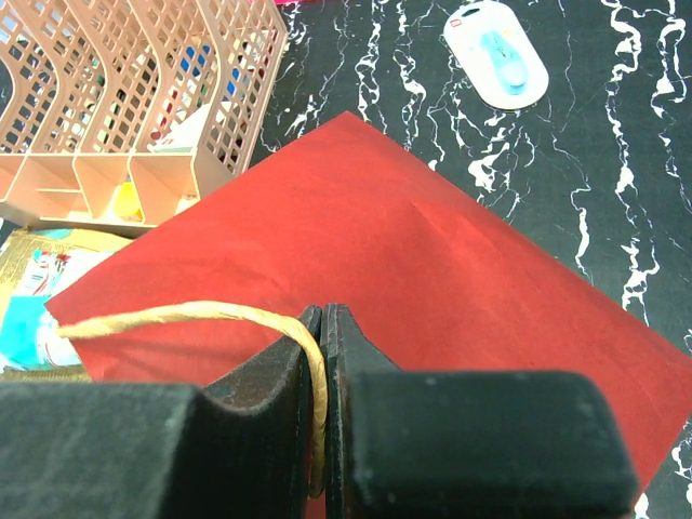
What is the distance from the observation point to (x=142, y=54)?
561 millimetres

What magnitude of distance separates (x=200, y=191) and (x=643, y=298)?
1.355 ft

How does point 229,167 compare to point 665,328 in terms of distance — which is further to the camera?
point 229,167

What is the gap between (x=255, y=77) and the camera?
0.520 m

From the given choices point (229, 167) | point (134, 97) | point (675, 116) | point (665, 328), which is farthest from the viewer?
point (134, 97)

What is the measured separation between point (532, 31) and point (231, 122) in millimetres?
352

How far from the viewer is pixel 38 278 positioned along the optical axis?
43.8 centimetres

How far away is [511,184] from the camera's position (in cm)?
41.1

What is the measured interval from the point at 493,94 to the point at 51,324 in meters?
0.494

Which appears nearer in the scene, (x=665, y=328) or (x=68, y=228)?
(x=665, y=328)

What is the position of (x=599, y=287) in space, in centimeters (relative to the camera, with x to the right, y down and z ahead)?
(21.3, 2.0, 35.6)

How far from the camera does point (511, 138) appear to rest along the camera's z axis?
429 millimetres

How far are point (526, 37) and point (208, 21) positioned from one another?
340 millimetres

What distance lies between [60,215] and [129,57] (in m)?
0.219

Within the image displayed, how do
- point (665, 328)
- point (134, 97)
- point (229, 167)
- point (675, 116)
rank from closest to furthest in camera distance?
point (665, 328) < point (675, 116) < point (229, 167) < point (134, 97)

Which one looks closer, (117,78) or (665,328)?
(665,328)

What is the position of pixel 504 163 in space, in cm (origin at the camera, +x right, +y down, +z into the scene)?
(15.7, -9.9, 42.1)

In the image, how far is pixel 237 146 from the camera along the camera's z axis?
491mm

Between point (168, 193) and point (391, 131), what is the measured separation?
0.267 meters

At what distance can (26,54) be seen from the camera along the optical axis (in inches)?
21.95

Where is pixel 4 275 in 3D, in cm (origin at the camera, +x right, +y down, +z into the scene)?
(-39.1, 1.3, 48.0)

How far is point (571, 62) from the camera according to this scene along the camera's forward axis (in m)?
0.441

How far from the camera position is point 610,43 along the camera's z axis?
0.436 meters
